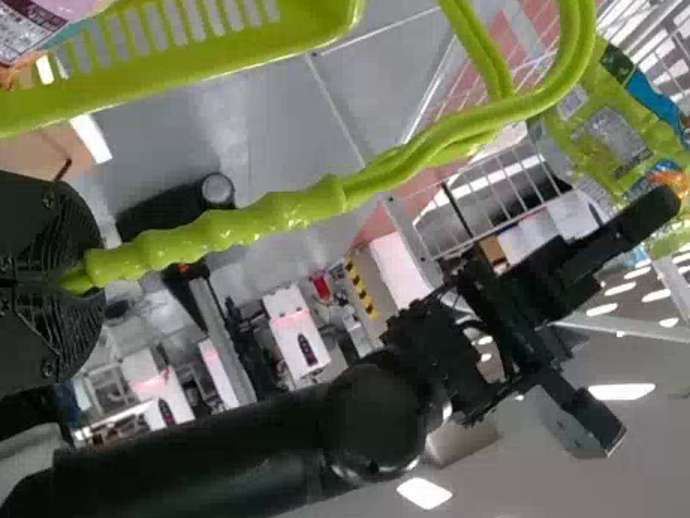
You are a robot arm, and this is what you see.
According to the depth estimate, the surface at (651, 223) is 46 centimeters from the camera.
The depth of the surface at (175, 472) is 33 centimeters.
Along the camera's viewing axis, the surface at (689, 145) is 54 centimeters out.
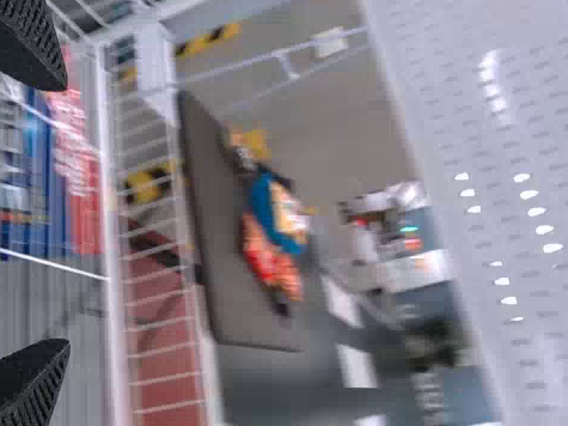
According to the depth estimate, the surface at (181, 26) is 230 centimeters from the camera.
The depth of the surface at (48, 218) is 50 centimeters.
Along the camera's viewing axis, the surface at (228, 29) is 219 centimeters out.
